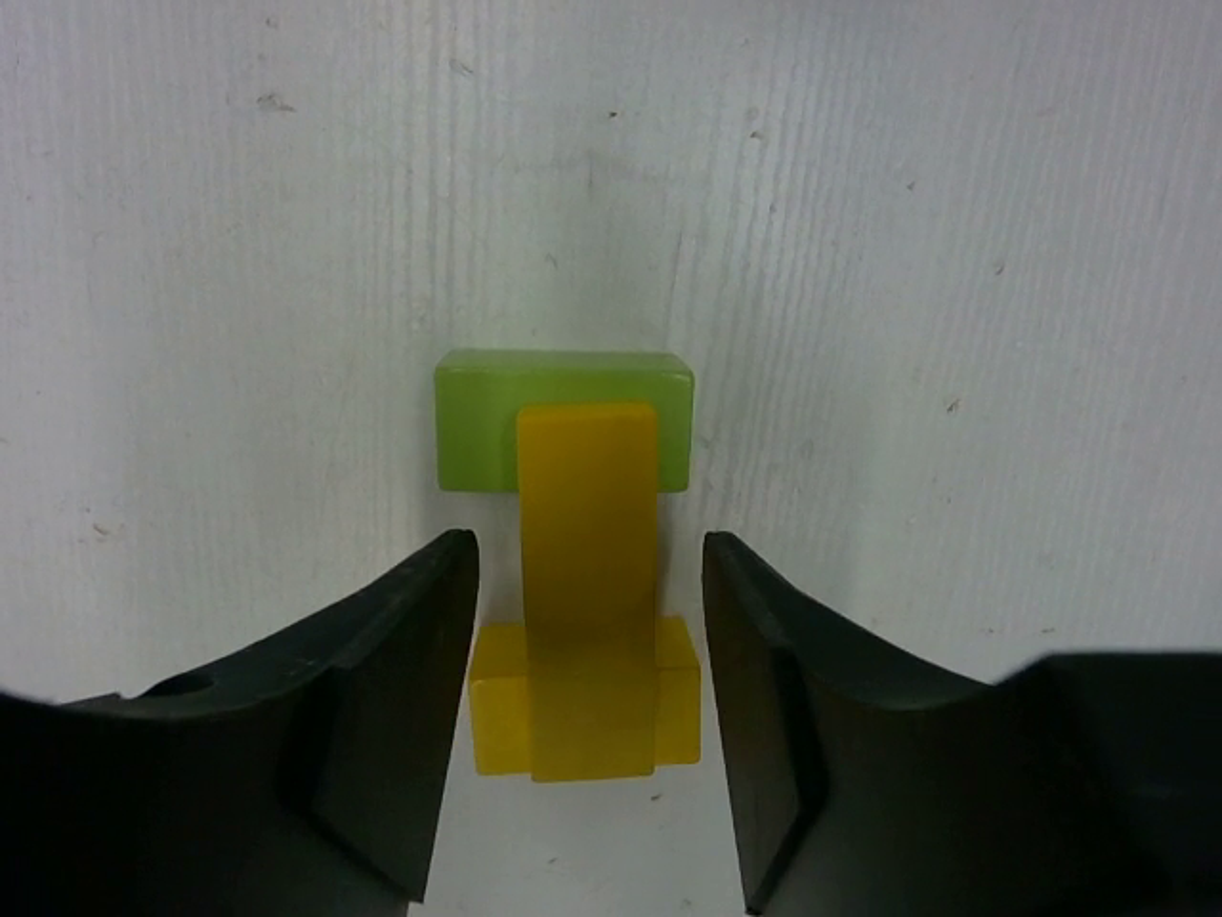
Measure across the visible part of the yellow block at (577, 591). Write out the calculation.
Real span ≈ 2.6 cm
Opposite edges: (524, 594), (656, 589)
Apparent span = √((656 - 524)² + (594 - 589)²) = 132 px
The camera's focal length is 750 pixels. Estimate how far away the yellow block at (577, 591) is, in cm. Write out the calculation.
Depth = focal length · real span / apparent span = 750 · 2.6 / 132 = 14.8 cm
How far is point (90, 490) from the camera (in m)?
0.164
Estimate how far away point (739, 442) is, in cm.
18.3
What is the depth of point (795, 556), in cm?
19.1
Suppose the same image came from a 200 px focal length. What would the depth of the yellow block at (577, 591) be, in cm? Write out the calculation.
Depth = focal length · real span / apparent span = 200 · 2.6 / 132 = 3.9 cm
